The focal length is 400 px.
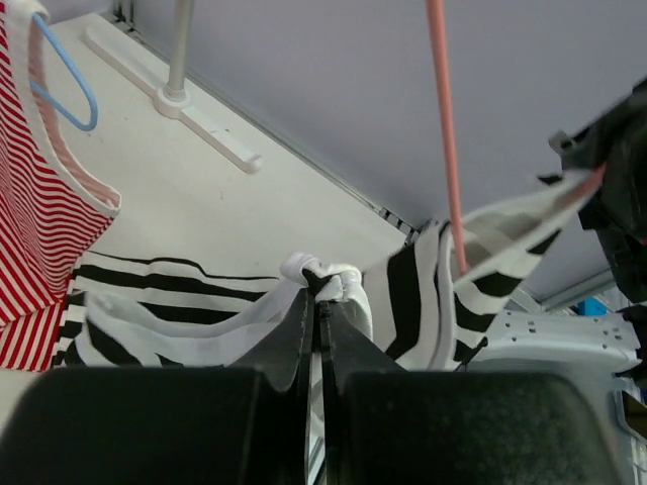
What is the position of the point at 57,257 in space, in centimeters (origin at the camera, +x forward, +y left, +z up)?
(36.9, 25.3, -1.0)

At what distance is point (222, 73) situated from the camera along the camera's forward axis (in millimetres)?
779

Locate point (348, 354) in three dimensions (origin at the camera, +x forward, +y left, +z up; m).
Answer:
(0.084, -0.005, -0.023)

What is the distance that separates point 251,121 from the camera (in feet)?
2.496

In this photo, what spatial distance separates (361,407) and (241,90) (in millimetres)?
840

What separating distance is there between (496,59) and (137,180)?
545 mm

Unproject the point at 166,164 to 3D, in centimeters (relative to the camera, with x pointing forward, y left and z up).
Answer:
(60.3, 24.4, 12.6)

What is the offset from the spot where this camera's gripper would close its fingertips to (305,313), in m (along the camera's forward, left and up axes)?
(-0.037, 0.004, 0.000)

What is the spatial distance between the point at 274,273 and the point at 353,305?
1.493 feet

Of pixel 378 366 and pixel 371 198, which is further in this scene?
pixel 371 198

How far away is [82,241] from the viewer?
0.358 meters

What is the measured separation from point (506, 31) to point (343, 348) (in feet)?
1.964

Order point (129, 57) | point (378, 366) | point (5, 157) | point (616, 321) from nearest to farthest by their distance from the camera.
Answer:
point (378, 366)
point (5, 157)
point (616, 321)
point (129, 57)

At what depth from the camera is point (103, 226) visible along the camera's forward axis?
0.346 m

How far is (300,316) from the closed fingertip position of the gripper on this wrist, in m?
0.040

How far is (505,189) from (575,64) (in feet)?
0.724

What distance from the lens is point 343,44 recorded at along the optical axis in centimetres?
64.7

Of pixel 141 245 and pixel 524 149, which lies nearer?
pixel 141 245

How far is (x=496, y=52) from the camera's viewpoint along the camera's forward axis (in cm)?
55.4

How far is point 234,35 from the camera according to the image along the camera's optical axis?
2.349 ft

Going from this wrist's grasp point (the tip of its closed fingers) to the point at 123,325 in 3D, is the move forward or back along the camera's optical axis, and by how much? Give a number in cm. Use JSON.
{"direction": "forward", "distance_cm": 29.9}

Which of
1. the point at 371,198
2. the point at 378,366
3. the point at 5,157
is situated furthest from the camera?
the point at 371,198

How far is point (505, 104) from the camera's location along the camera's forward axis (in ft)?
1.959

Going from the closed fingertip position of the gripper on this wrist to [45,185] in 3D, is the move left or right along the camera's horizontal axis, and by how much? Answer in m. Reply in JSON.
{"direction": "left", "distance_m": 0.218}

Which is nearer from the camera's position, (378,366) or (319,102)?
(378,366)

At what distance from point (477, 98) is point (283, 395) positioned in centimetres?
66.0

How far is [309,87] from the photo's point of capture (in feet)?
2.371
